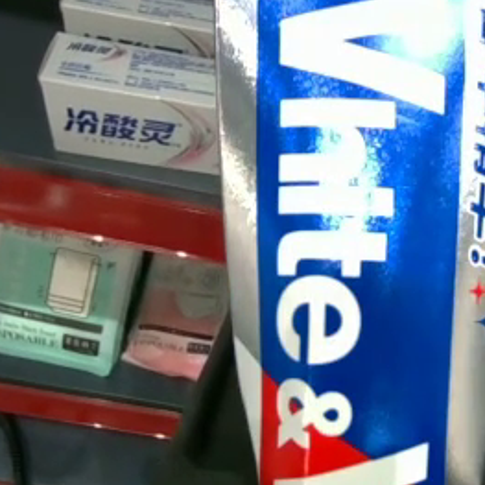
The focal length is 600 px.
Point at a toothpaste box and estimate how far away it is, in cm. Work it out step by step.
Position in the image: (126, 93)
Opposite edges: (122, 159), (141, 48)
Size in pixels = √((141 - 122)² + (159 - 48)²) = 113 px
True size ≈ 6.7 cm
Distance = focal length · true size / size in pixels = 600 · 6.7 / 113 = 35.6 cm
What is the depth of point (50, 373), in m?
0.747
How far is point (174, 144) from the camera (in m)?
0.374
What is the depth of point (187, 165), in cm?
38.9
